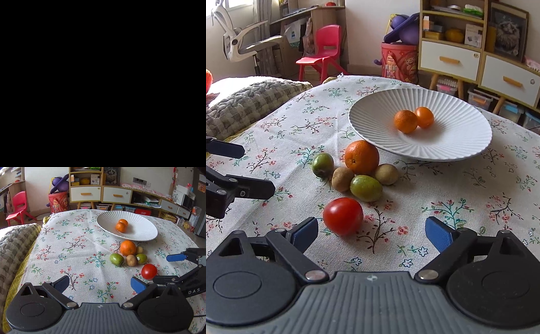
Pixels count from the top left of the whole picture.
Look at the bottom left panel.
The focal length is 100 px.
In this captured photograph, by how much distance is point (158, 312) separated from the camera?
4.5 centimetres

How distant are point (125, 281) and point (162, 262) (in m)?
0.137

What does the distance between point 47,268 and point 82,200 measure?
3.568ft

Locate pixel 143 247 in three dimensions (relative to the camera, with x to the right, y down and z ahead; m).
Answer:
(0.130, -0.022, 0.268)

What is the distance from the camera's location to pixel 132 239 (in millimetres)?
224

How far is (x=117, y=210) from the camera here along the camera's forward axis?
121.2 centimetres

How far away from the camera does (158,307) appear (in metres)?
0.049

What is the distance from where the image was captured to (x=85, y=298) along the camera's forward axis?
0.157 meters

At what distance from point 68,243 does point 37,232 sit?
199mm

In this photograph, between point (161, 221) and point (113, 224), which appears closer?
point (113, 224)

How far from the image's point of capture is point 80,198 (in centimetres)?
100.2

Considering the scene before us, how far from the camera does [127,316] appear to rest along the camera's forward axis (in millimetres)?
49

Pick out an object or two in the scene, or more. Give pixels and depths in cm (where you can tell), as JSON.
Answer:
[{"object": "red bin", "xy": [58, 202], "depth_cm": 97.6}, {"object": "wooden cabinet", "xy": [102, 194], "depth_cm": 99.2}, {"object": "grey knitted blanket", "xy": [17, 247]}, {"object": "red chair", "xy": [19, 205]}, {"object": "tomato", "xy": [149, 272], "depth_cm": 17.8}]

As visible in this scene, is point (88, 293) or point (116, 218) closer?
point (88, 293)

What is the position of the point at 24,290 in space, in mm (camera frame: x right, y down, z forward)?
(-74, 35, 67)

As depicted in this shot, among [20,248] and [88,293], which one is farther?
[20,248]

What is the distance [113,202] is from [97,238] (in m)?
1.037

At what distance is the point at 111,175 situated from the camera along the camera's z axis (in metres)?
0.992
